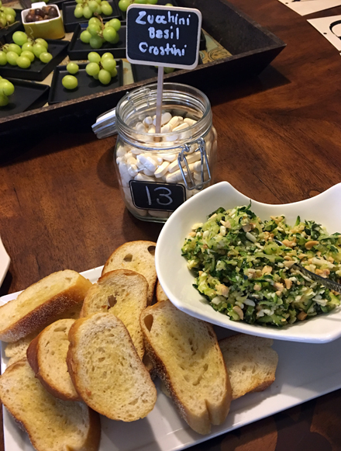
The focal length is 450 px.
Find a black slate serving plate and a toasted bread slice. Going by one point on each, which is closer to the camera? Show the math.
Black slate serving plate: pixel (83, 84), depth ≈ 66.9 cm
Toasted bread slice: pixel (187, 364), depth ≈ 37.5 cm
Depths: 37.5 < 66.9
Closer: toasted bread slice
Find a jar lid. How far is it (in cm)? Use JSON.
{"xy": [105, 124], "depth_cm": 48.0}
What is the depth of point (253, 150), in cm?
56.6
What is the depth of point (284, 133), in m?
0.583
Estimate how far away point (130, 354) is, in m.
0.365
